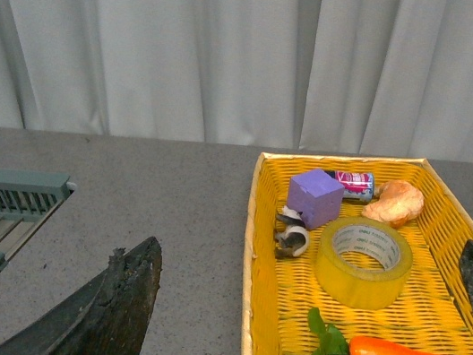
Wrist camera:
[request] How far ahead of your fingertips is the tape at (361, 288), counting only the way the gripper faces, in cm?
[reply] About 20.7 cm
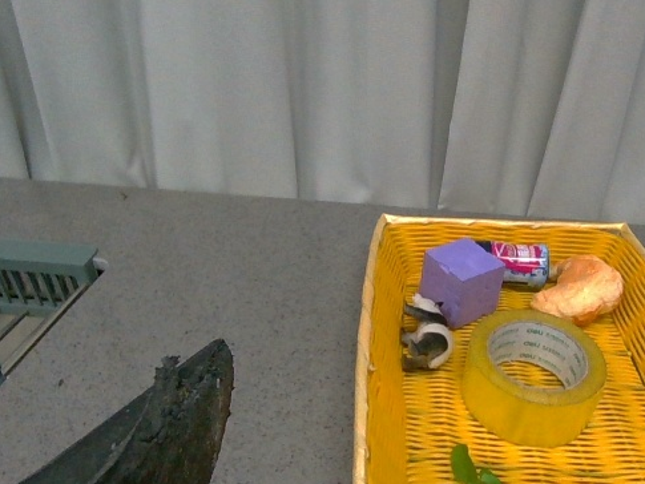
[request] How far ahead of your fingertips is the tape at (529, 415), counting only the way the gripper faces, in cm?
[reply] About 20.7 cm
